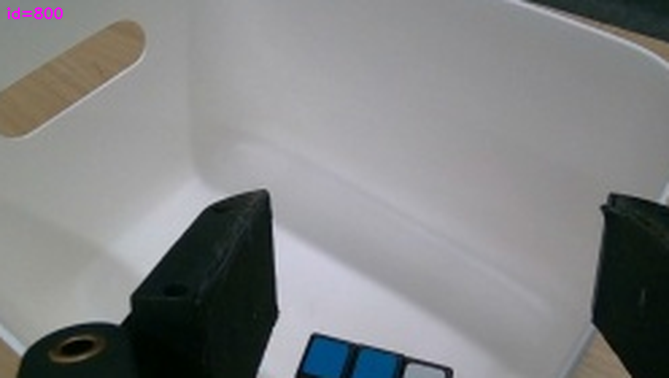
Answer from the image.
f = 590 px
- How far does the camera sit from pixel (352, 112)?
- Approx. 31.2 centimeters
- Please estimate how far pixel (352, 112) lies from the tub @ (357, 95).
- Approx. 1.4 centimeters
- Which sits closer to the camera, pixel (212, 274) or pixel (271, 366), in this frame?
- Pixel (212, 274)
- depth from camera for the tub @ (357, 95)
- Approx. 30.0 centimeters
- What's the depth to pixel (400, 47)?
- Approx. 26.1 centimeters
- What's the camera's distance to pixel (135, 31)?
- Approx. 49.4 centimeters
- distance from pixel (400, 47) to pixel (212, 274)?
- Approx. 20.4 centimeters
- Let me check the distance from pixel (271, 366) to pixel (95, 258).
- Approx. 12.0 centimeters
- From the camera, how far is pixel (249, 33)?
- Approx. 32.1 centimeters
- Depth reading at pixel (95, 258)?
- Approx. 33.1 centimeters
